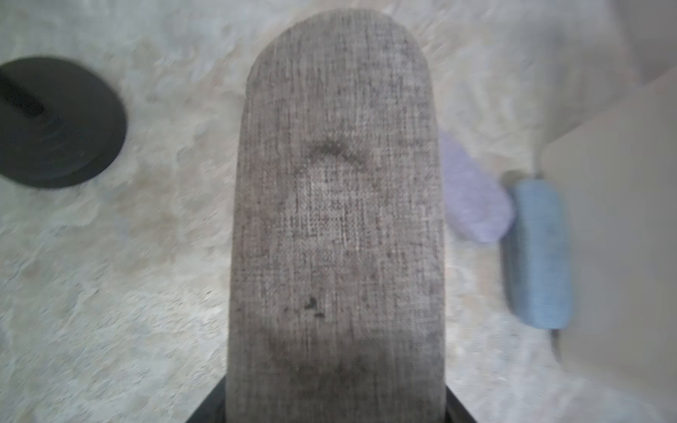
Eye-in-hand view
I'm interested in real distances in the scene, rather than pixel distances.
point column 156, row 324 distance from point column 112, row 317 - 1.4 in
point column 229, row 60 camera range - 10.8 in
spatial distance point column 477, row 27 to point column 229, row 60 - 13.0 in
